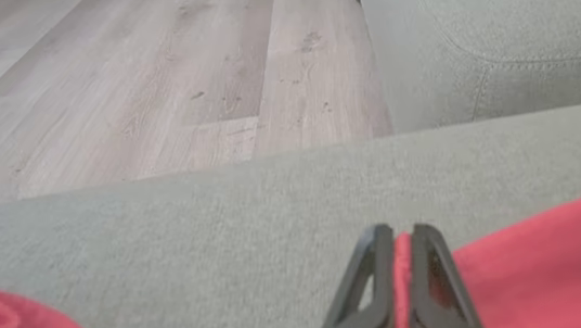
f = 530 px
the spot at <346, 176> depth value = 26 cm
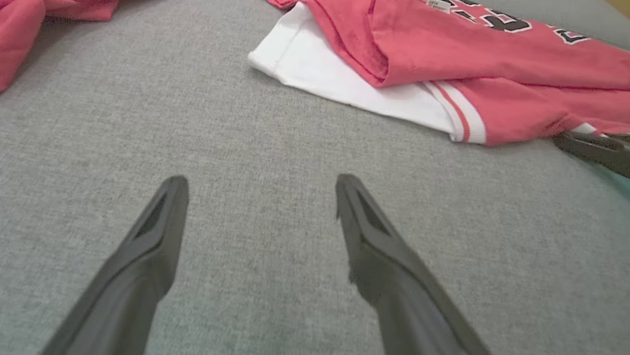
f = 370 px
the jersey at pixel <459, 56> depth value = 25 cm
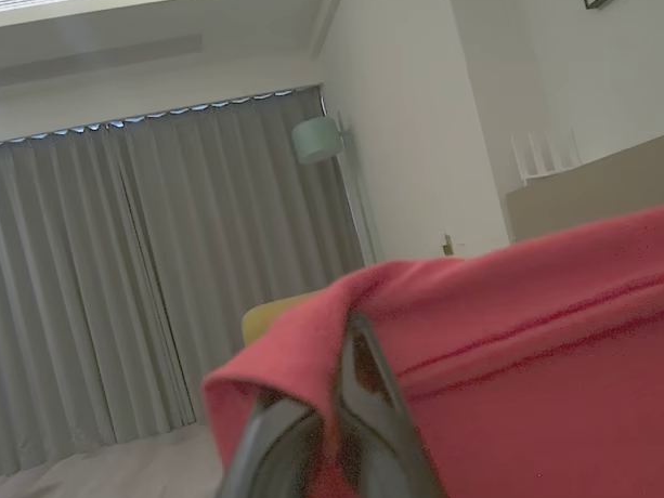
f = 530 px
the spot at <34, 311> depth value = 326 cm
